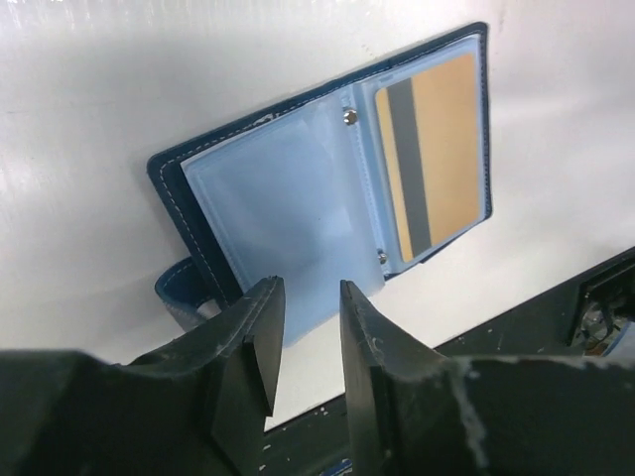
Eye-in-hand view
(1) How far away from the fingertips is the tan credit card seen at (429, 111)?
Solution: About 9.1 cm straight-line.
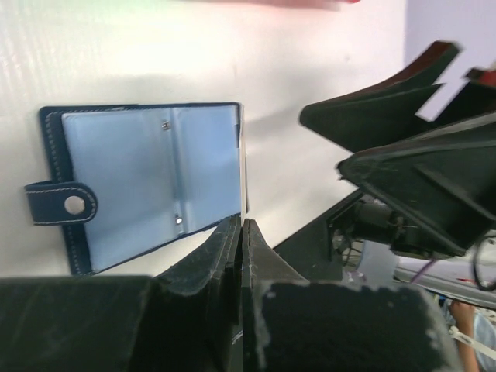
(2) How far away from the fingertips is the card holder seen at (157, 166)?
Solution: About 9.1 cm straight-line.
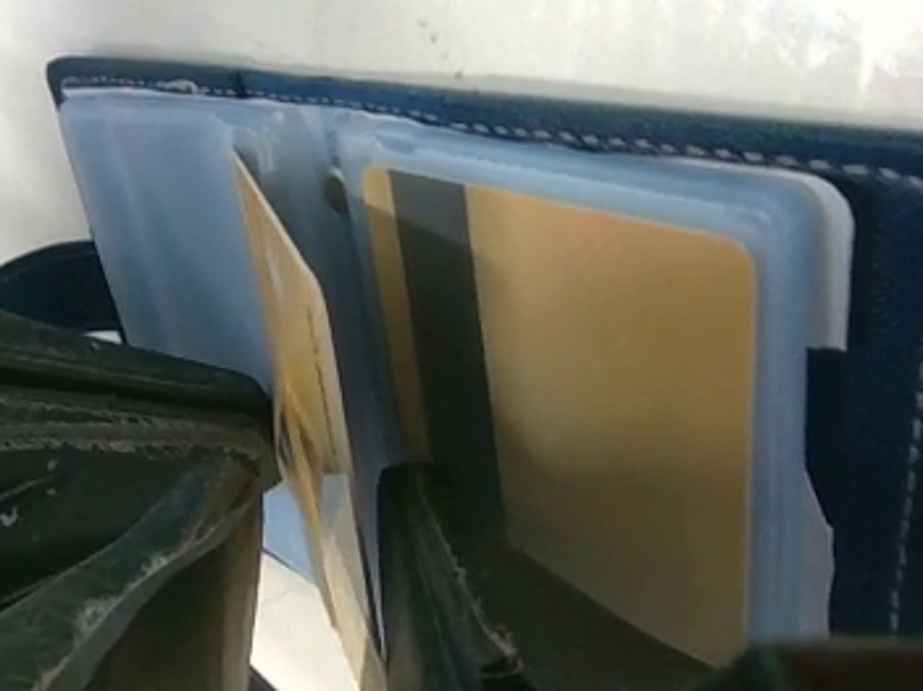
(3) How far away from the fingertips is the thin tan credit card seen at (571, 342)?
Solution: About 4.8 cm straight-line.
